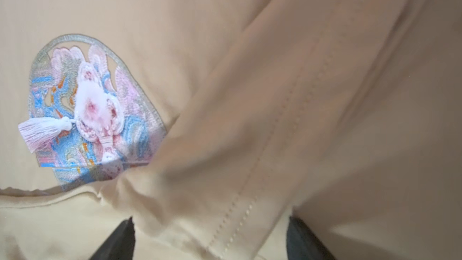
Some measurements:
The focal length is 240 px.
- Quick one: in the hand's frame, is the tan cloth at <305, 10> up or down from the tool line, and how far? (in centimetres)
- 7.6 centimetres up
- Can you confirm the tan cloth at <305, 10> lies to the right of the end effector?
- Yep
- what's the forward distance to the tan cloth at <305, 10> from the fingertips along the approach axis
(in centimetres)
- 2.4 centimetres
